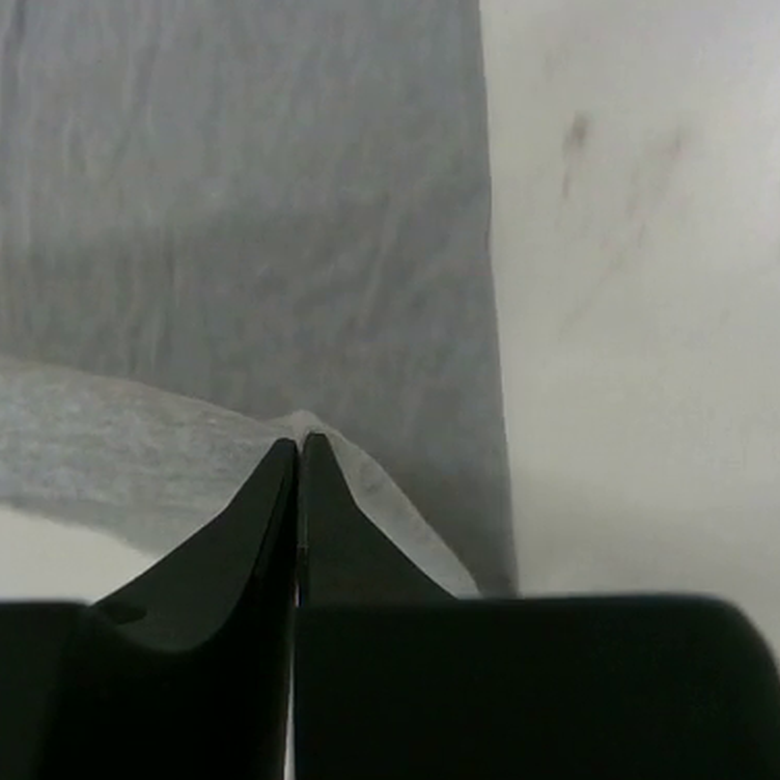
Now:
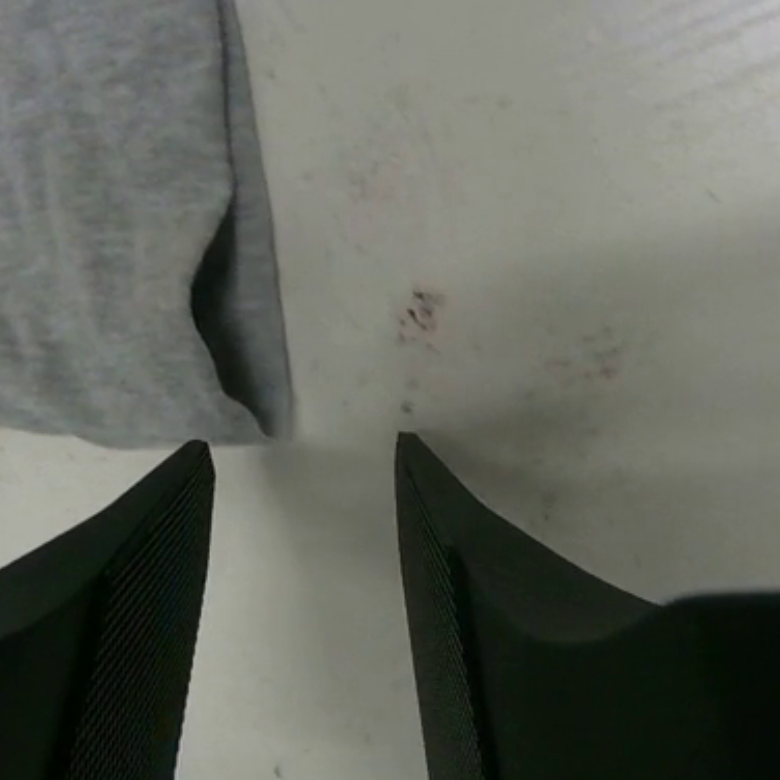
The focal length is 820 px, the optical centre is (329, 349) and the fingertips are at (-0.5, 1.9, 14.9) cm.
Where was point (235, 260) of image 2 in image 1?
[487, 133]
